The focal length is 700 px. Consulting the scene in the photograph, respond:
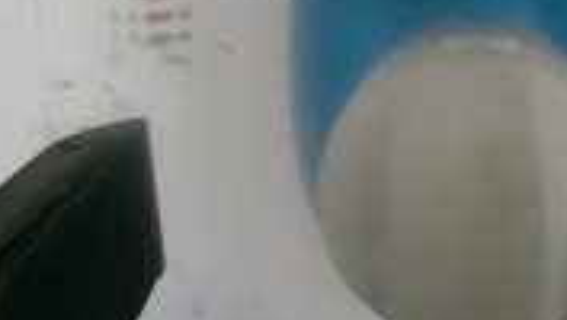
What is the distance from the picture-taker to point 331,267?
1.214 feet

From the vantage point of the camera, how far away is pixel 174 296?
0.39 meters

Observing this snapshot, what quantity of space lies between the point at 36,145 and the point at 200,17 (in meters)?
0.11

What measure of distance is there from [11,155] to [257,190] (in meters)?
0.13

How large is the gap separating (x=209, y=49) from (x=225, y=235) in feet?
0.32

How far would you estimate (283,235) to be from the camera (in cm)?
37.0

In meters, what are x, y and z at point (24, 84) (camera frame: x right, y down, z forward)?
(-0.129, -0.039, 0.373)

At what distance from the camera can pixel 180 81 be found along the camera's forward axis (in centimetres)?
35.6

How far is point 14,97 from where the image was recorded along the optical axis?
0.38 metres

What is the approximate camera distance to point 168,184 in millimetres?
374

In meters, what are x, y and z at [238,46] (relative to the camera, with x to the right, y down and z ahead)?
(-0.021, -0.056, 0.346)

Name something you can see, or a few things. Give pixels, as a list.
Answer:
- blue bottle (475, 11)

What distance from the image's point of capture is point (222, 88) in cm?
35.3

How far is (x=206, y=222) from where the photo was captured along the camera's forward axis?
0.38 meters
